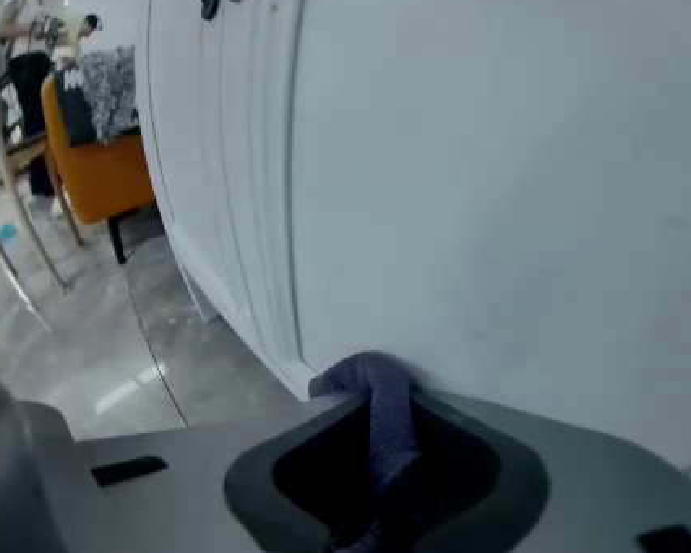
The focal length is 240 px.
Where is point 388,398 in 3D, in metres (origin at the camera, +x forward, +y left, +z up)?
(0.095, -0.016, -0.050)

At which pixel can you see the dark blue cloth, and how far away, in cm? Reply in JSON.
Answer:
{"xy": [377, 441], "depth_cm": 8.6}

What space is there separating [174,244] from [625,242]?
45.6 centimetres

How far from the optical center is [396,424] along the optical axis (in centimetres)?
8.8

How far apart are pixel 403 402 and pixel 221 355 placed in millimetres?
467

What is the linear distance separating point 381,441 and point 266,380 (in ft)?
1.341

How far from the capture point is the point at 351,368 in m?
0.113

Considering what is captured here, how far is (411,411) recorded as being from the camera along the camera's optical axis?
9.2 centimetres

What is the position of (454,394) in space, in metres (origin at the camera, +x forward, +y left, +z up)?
(0.100, -0.049, -0.056)

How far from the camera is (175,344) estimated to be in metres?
0.470

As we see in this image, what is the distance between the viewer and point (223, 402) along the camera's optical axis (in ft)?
1.370

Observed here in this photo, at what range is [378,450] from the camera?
8.3 cm

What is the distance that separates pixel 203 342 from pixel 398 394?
499mm

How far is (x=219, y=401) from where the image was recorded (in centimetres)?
41.9

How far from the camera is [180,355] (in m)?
0.457
